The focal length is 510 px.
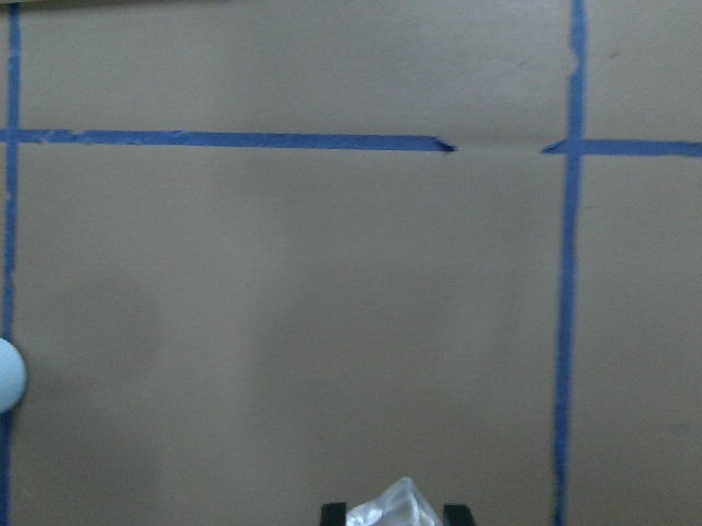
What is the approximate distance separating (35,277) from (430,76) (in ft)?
1.04

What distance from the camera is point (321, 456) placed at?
344 millimetres

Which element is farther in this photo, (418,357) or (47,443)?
(47,443)

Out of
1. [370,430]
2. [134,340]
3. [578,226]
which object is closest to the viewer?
[578,226]

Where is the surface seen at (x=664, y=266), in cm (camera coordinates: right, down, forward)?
(19.2, 0.3, 31.1)

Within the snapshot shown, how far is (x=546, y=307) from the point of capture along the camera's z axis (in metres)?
0.32

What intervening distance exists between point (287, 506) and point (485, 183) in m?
0.26

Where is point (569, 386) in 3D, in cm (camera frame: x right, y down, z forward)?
(13.7, 7.9, 32.0)

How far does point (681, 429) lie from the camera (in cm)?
31.1

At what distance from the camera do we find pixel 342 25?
337mm

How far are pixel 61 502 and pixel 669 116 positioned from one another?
0.49 meters

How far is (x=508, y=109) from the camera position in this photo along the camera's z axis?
0.32 metres

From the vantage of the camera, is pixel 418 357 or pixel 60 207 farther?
pixel 60 207

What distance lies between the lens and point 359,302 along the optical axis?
339 millimetres

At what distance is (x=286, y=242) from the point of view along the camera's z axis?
0.34 metres

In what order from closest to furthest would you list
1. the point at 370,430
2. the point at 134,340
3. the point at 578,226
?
the point at 578,226, the point at 370,430, the point at 134,340

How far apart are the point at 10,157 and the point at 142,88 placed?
0.12 m

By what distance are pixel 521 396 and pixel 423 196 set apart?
143 millimetres

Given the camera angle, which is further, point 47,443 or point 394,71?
point 47,443

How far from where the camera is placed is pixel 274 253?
34.7cm

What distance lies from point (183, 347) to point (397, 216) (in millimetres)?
176

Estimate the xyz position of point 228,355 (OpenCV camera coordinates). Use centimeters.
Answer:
(-8.6, 6.6, 35.3)

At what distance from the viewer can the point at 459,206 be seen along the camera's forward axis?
328 mm
